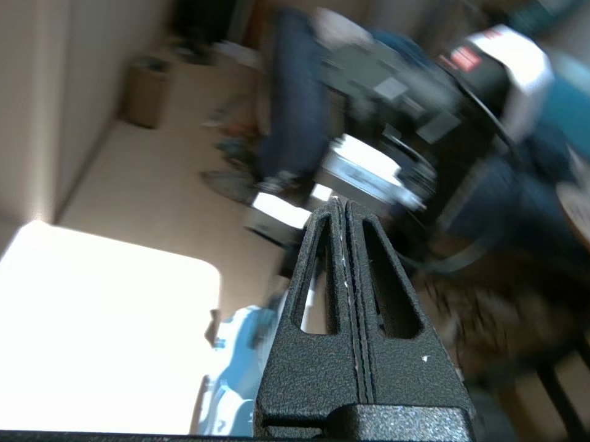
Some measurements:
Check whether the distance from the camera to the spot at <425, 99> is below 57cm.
Yes.
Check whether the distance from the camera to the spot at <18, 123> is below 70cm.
Yes.
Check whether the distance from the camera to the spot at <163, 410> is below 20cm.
No.
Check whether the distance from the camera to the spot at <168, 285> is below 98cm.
Yes.
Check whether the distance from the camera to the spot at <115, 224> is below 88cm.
No.
